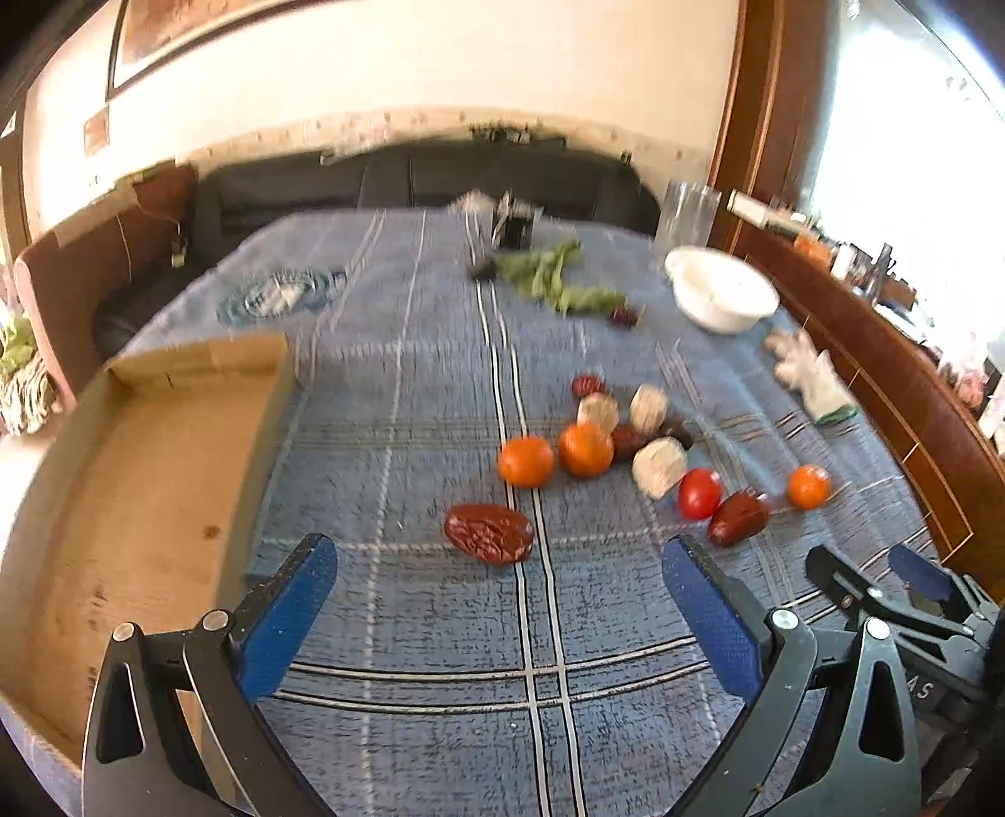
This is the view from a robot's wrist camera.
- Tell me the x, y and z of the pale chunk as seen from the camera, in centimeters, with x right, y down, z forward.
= (9.2, 2.6, 21.0)
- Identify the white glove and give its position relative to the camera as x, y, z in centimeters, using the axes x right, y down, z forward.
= (33.3, -5.6, 31.8)
